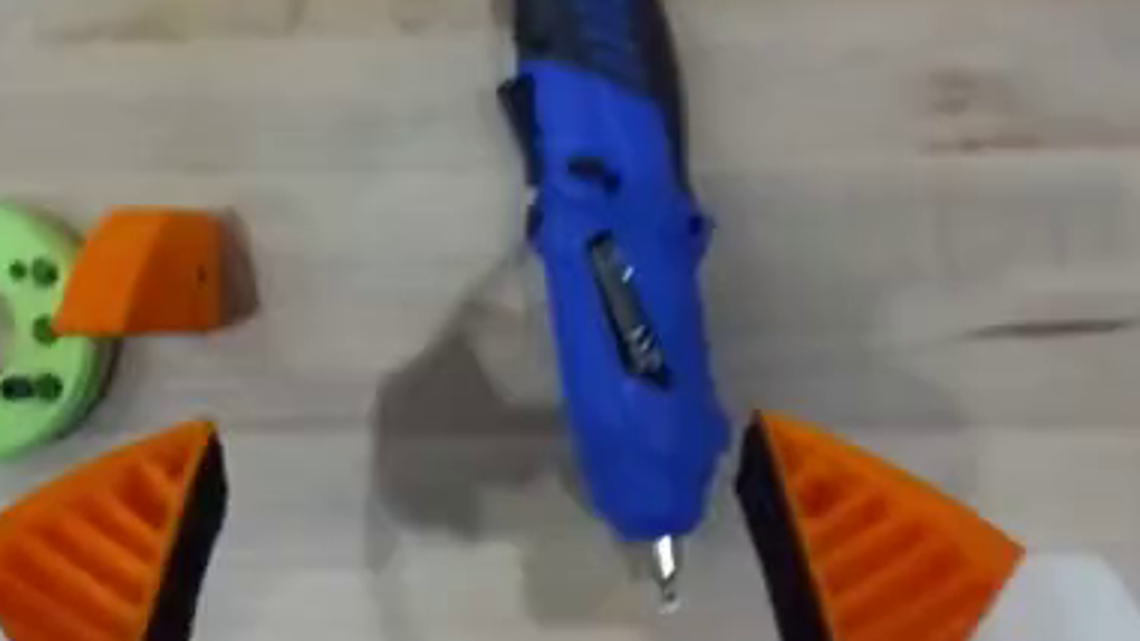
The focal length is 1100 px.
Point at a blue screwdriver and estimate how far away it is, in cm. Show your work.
Location: (591, 94)
Endpoints: (543, 262), (711, 227)
Span in the image = sqrt((711 - 543)^2 + (262 - 227)^2) = 172 px
Physical span ≈ 5.3 cm
Depth = focal length * physical span / span in the image = 1100 * 5.3 / 172 = 33.9 cm
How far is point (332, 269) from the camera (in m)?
0.377
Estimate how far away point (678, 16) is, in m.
0.362
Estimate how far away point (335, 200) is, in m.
0.375
